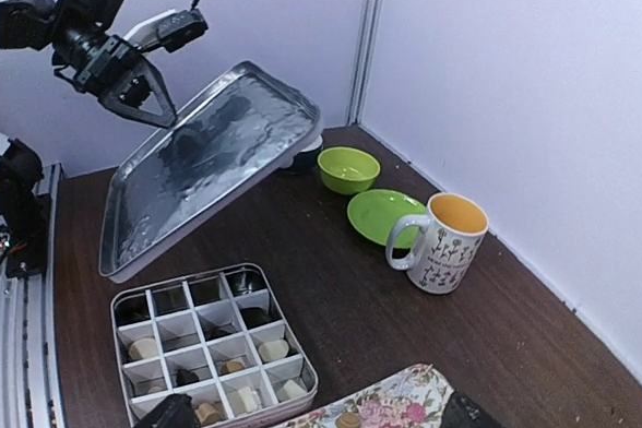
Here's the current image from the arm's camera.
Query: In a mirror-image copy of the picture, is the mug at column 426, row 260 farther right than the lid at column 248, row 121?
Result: no
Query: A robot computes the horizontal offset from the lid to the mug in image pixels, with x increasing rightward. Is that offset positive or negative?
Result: positive
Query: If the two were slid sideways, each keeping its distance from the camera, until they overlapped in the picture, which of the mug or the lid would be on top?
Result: the lid
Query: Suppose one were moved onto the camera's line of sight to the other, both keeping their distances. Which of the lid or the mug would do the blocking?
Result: the lid
